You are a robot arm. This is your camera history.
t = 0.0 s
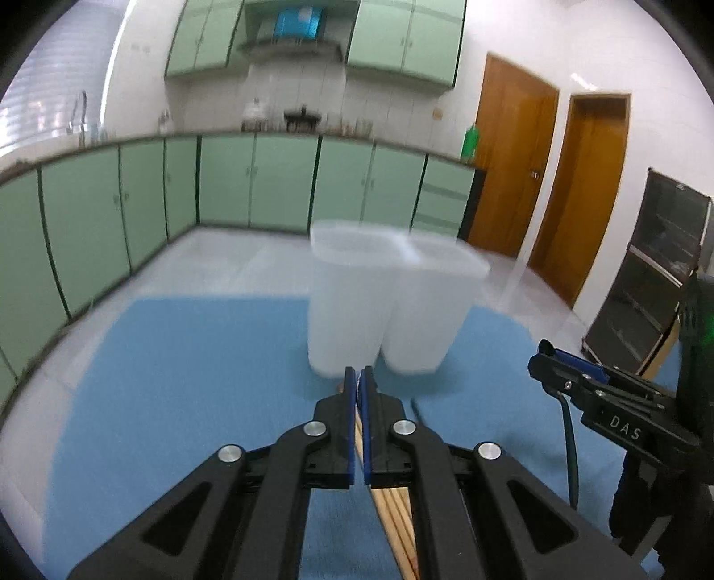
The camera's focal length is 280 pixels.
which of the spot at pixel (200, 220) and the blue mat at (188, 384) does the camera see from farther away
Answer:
The spot at pixel (200, 220).
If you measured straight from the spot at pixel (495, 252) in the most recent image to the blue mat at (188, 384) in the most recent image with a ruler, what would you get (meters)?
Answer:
Approximately 2.89 m.
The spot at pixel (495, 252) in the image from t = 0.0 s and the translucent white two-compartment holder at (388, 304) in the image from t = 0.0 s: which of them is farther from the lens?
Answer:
The spot at pixel (495, 252) in the image from t = 0.0 s.
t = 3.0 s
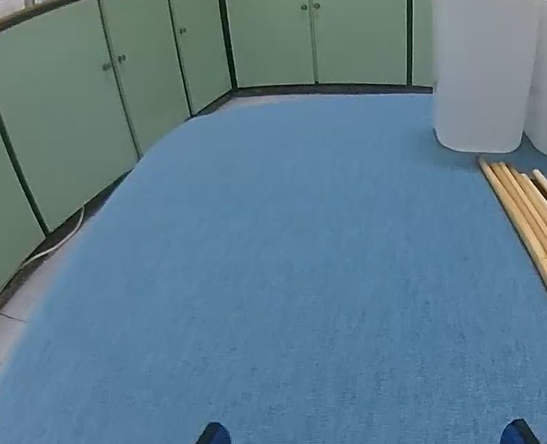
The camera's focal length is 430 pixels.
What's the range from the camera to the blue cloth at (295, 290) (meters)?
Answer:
Approximately 0.19 m.
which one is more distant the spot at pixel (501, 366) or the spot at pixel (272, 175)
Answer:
The spot at pixel (272, 175).
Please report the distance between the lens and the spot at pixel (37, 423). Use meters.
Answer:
Approximately 0.15 m.
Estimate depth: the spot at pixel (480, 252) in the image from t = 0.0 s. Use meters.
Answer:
Approximately 2.45 m.
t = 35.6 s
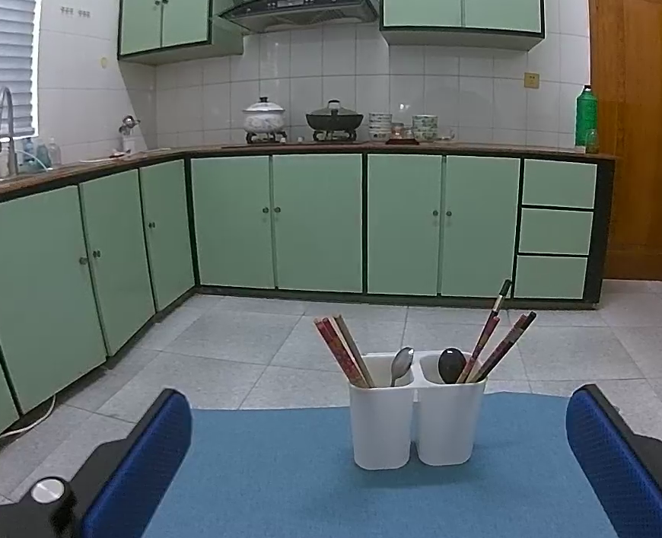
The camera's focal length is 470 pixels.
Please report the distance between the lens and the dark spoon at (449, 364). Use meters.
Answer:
Approximately 0.51 m.
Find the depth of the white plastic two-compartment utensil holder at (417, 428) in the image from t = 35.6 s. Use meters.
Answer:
Approximately 0.50 m.
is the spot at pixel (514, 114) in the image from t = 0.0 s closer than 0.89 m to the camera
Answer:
No.
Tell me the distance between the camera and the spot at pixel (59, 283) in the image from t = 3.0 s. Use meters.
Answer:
Approximately 0.23 m.
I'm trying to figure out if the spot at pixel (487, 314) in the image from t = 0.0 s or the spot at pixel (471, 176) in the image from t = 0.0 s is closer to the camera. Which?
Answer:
The spot at pixel (487, 314) in the image from t = 0.0 s.
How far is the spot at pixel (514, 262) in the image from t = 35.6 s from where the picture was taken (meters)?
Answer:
Approximately 2.08 m.
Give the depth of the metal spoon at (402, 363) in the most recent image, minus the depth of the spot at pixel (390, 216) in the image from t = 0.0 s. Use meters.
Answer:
-1.35 m.
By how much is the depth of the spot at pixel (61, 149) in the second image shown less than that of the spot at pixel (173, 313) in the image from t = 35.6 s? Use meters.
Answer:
0.96 m.
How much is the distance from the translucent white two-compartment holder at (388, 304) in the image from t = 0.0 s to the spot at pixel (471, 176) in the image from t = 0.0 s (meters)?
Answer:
Approximately 1.88 m.
